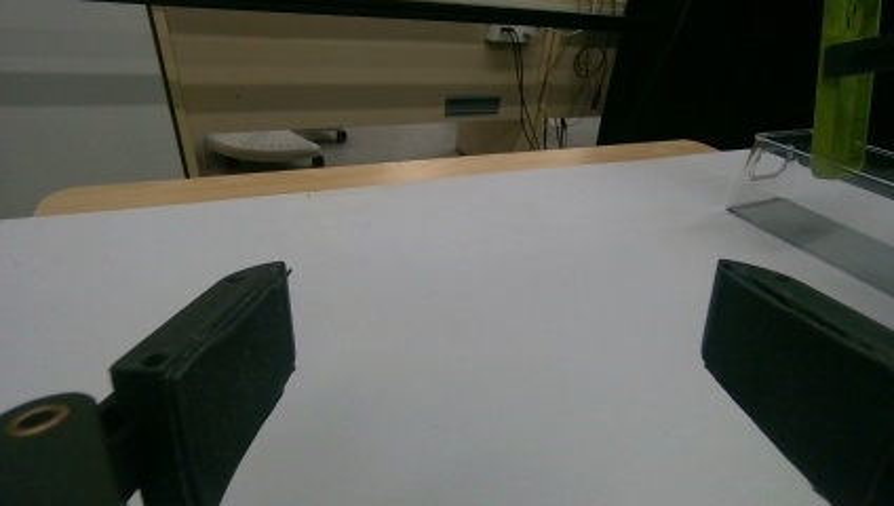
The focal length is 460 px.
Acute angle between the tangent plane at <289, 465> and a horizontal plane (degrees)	0
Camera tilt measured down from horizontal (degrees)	32
